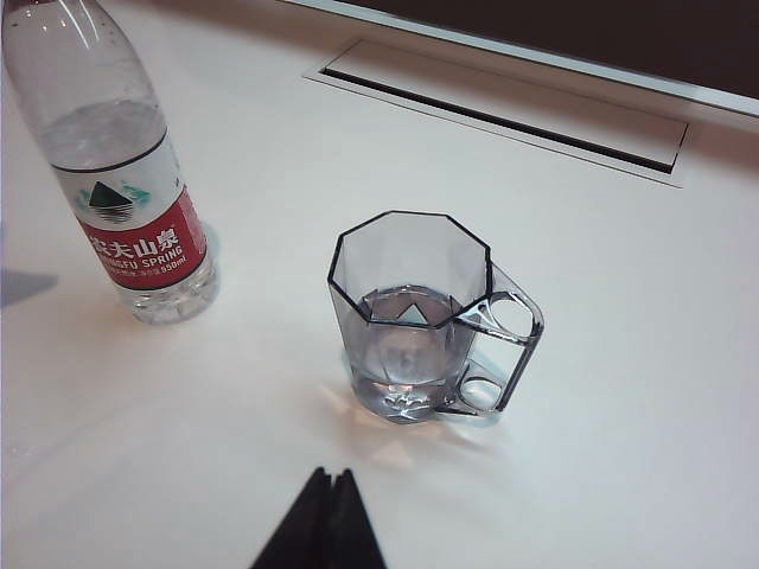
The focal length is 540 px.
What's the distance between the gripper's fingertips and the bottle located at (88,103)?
0.233 m
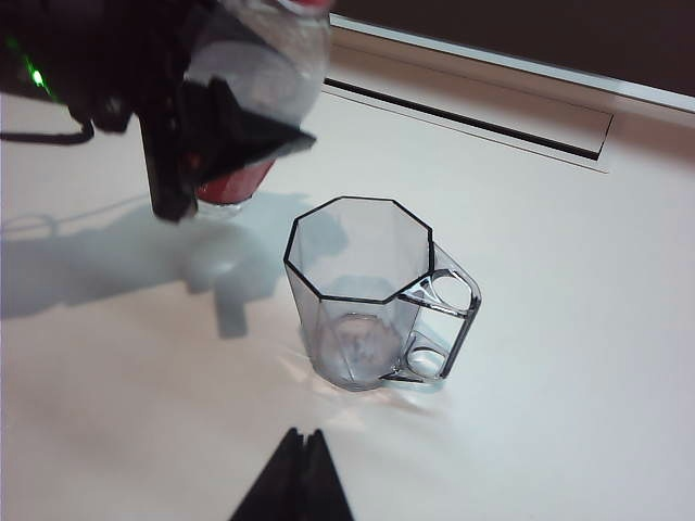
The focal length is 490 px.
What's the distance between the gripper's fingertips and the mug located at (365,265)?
0.220 m
